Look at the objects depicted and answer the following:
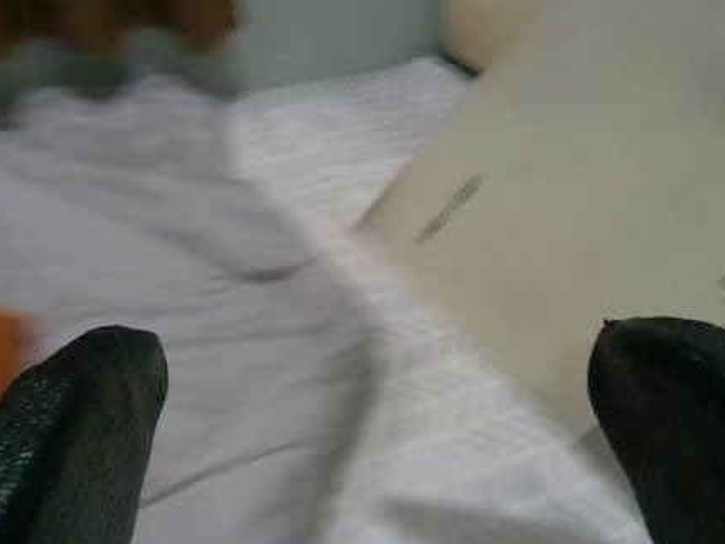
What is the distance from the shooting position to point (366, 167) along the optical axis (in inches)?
34.10

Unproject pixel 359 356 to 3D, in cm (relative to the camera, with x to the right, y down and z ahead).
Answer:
(-0.2, 6.6, 53.4)

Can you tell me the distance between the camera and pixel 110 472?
0.08m

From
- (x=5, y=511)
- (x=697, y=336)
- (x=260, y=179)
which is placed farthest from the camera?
(x=260, y=179)

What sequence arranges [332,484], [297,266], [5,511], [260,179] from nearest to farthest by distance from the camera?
1. [5,511]
2. [332,484]
3. [297,266]
4. [260,179]

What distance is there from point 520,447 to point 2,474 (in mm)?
468

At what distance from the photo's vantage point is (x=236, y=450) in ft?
1.46

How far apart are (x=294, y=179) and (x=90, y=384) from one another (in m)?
0.78

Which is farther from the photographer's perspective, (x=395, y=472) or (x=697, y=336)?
(x=395, y=472)

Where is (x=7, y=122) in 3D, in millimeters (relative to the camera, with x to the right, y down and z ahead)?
(-480, -203, 906)

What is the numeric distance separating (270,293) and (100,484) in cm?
55.1

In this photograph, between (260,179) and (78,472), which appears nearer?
(78,472)

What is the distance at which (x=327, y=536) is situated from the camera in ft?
1.41

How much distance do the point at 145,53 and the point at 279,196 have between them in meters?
0.35

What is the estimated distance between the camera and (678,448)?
0.265 ft

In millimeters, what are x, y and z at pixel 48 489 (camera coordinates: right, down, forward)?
(-29, 20, 61)

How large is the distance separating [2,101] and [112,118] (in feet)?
0.59

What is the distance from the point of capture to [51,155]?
0.83m

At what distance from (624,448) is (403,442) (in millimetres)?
416

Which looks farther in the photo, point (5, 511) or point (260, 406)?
point (260, 406)

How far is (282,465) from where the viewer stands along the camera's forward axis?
431mm

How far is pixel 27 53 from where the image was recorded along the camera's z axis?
0.92 metres

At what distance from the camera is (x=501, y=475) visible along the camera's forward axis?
47.3cm
